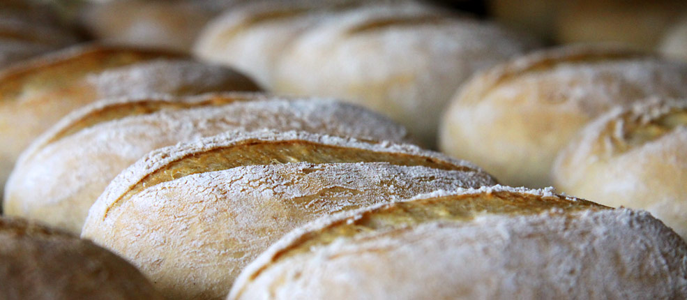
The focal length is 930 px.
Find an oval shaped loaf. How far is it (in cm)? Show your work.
Location: (155, 127)
Opposite edges: (10, 177), (400, 127)
Size in the image = √((400 − 10)² + (177 − 127)²) = 393 px
Real size ≈ 23.0 cm
Distance from the camera = focal length × real size ÷ size in the image = 930 × 23.0 ÷ 393 = 54.4 cm
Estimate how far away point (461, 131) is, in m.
0.710
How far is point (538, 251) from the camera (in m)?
0.375
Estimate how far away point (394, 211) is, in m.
0.403
